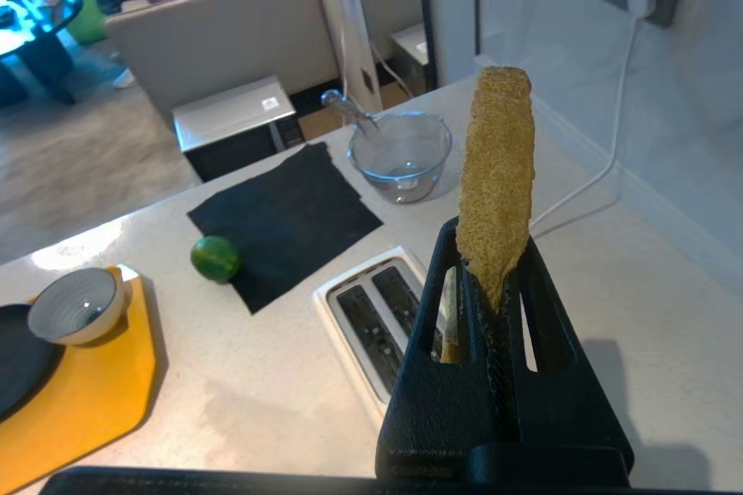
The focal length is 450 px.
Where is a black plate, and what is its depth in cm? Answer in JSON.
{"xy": [24, 358], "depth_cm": 63.0}
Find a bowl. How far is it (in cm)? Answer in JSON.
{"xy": [77, 307], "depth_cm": 66.1}
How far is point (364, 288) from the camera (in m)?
0.486
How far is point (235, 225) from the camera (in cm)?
77.3
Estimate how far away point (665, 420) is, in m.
0.535
